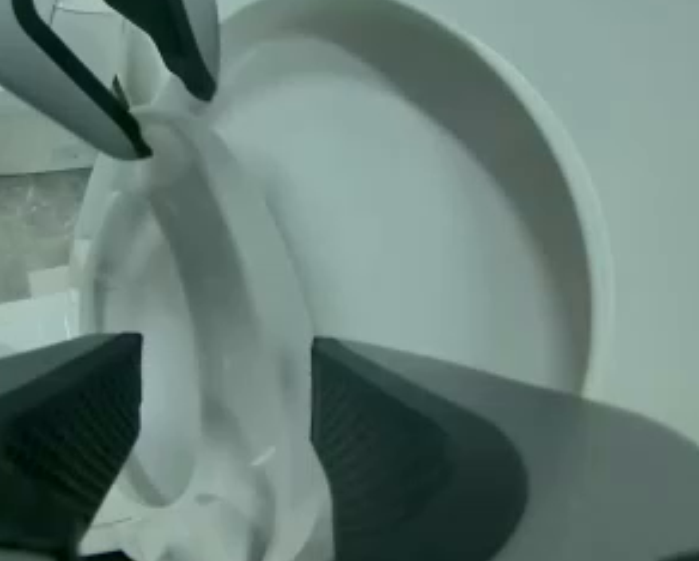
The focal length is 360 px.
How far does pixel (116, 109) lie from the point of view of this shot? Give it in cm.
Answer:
10.8 cm
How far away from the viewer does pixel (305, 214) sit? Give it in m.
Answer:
0.213 m
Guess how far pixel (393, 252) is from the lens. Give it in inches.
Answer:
7.1 in
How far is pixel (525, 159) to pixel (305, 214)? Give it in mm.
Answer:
126 mm
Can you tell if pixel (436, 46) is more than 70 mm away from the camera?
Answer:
yes
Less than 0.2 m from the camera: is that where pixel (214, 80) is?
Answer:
yes
